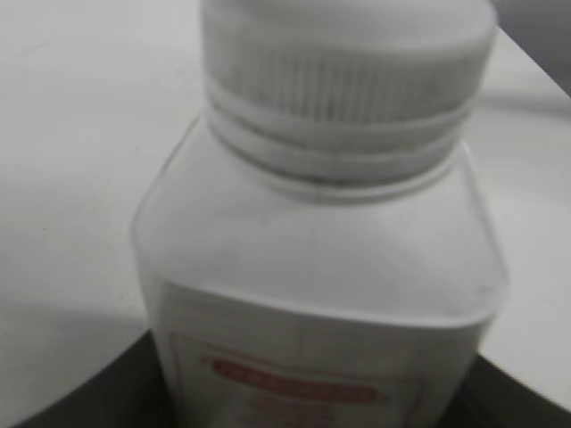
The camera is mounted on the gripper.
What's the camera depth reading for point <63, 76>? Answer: Measured from the camera, point <63, 76> is 29.8 centimeters away.
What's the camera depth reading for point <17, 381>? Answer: Measured from the camera, point <17, 381> is 13.1 centimeters away.
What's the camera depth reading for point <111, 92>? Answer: Measured from the camera, point <111, 92> is 28.7 centimeters away.
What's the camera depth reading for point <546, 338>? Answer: Measured from the camera, point <546, 338> is 16.5 centimeters away.
